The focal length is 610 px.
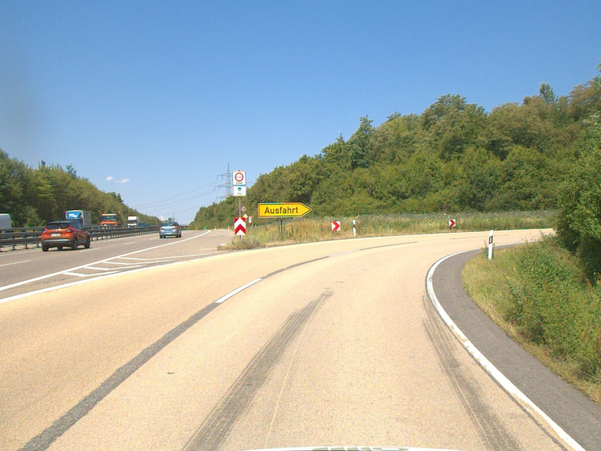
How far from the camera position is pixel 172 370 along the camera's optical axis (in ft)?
19.4

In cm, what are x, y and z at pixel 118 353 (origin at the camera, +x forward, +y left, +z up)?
(674, 199, -133)

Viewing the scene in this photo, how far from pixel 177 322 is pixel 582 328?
5.25 m

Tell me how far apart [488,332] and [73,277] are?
1021 cm

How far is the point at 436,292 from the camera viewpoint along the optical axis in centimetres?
1227

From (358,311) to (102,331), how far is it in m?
3.90

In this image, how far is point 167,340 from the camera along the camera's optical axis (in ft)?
24.1

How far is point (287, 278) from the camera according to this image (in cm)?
1412

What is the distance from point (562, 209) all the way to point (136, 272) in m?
12.4

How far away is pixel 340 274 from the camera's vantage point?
15286mm

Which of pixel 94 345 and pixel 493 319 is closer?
pixel 94 345

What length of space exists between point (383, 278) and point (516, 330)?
645 cm

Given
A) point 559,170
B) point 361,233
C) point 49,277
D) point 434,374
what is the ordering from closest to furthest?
1. point 434,374
2. point 49,277
3. point 559,170
4. point 361,233

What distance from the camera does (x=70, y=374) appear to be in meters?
5.85

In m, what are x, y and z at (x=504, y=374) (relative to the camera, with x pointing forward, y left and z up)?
(5.94, -2.02, -1.41)

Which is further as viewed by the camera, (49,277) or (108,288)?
(49,277)

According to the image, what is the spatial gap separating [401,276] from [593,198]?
488cm

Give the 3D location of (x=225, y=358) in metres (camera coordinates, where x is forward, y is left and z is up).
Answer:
(6.47, 0.79, -1.34)

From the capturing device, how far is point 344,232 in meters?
35.5

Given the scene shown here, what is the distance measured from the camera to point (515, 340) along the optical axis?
777cm

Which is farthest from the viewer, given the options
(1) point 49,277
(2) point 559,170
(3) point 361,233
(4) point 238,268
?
(3) point 361,233

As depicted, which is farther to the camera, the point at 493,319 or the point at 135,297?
the point at 135,297

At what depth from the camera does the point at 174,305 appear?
33.3ft
